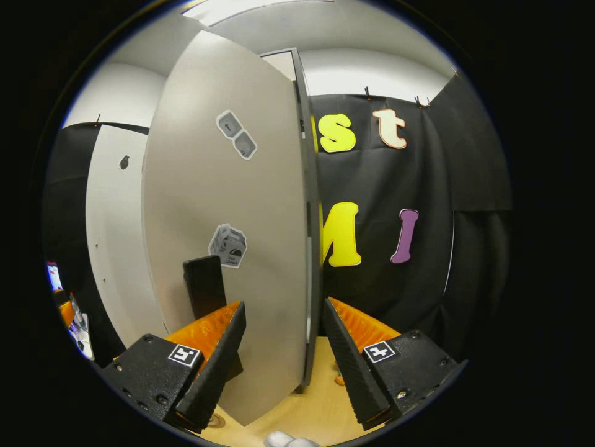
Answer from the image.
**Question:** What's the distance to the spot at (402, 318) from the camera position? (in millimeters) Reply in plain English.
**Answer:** Looking through the camera, the spot at (402, 318) is about 726 mm away.

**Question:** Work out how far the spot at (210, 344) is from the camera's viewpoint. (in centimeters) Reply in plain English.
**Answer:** The spot at (210, 344) appears at a camera distance of 7.3 cm.

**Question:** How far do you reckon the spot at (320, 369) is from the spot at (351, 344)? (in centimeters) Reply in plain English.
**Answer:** A straight line from the spot at (320, 369) to the spot at (351, 344) would be 60.1 cm long.

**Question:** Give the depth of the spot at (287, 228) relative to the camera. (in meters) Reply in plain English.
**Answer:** The z-distance from the camera to the spot at (287, 228) is 0.259 m.

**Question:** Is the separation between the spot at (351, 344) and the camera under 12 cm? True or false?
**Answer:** true

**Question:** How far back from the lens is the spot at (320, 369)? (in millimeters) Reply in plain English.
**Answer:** The spot at (320, 369) sits 436 mm from the camera.

